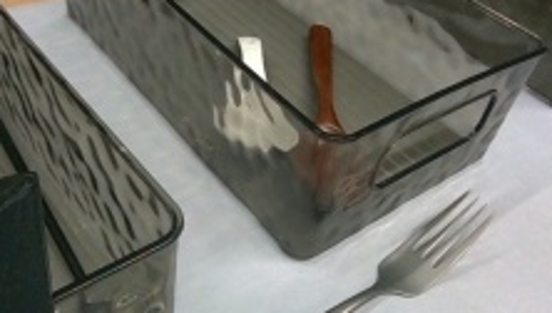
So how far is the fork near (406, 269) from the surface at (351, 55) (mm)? 179
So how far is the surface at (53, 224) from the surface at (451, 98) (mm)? 185
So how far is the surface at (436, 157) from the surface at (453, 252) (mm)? 47
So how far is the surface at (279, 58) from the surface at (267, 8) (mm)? 69
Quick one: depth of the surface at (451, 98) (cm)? 23.5
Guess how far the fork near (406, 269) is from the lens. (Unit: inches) 9.9
